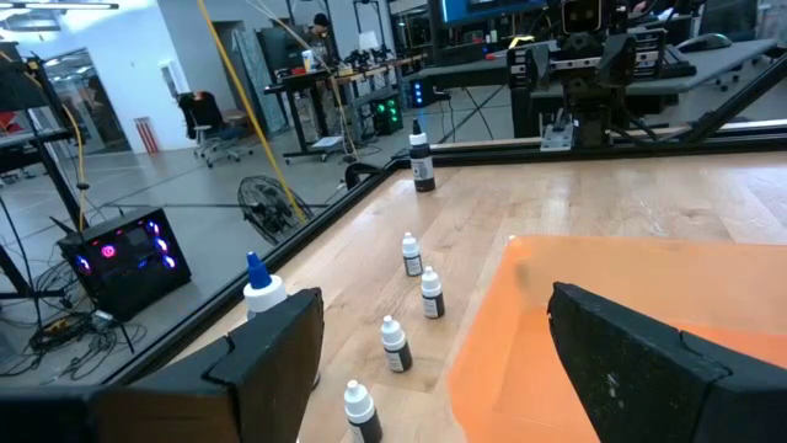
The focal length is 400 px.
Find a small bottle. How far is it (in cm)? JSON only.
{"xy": [359, 404], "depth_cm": 24.7}
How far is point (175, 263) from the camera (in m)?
2.364
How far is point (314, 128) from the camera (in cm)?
502.5
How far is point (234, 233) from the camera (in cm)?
291.3
